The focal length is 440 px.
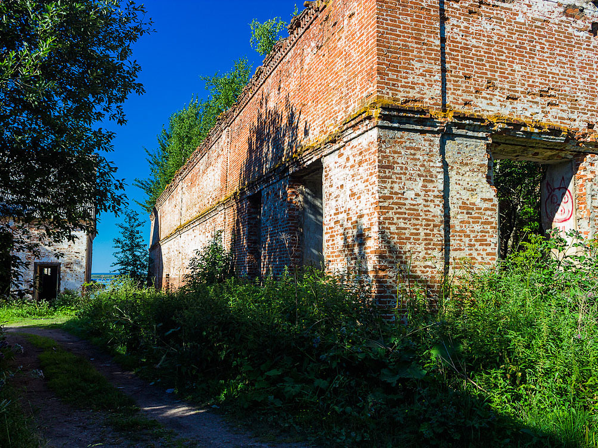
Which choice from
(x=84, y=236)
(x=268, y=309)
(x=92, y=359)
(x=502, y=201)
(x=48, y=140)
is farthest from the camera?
(x=84, y=236)

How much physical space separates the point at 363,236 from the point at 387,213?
20.7 inches

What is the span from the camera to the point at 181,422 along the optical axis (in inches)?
202

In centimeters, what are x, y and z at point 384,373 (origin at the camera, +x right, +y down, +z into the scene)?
(94, 165, 492)

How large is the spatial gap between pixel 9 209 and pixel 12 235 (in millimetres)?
713

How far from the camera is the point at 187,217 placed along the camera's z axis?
71.0 ft

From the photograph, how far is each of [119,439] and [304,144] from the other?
638cm

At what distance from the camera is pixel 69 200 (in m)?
8.24

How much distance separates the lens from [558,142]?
25.6 ft

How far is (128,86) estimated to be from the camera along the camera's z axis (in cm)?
910

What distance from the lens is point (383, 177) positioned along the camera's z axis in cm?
658

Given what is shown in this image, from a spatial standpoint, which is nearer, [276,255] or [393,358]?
[393,358]

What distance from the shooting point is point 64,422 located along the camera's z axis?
5108 millimetres

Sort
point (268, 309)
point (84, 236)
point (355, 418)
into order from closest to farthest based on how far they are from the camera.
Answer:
point (355, 418) < point (268, 309) < point (84, 236)

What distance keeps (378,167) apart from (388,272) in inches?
61.3

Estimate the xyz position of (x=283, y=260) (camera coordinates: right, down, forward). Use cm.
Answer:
(-36, 83, 996)

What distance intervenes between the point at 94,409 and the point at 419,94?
6444 mm

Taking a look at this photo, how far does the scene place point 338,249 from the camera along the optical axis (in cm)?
753

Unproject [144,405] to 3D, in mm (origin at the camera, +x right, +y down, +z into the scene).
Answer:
(-2085, 2447, 5906)

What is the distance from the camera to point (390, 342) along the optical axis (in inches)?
205

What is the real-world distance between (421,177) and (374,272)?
1651 millimetres

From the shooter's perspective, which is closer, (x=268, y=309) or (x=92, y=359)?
(x=268, y=309)

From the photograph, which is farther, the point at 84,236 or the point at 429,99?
the point at 84,236
